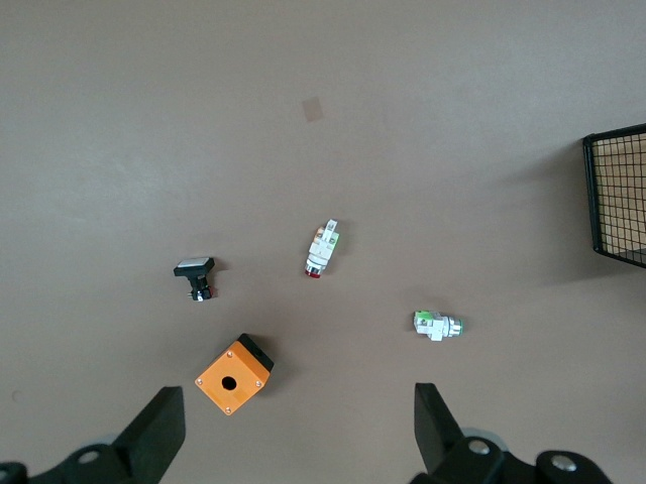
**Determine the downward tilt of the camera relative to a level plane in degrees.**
78 degrees

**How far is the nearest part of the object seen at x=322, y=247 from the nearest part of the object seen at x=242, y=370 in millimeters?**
139 mm

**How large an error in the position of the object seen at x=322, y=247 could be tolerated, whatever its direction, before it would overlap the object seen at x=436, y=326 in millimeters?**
142 mm

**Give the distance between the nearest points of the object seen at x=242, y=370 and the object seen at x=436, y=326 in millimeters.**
216 mm

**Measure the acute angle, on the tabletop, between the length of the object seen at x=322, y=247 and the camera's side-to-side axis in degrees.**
69 degrees

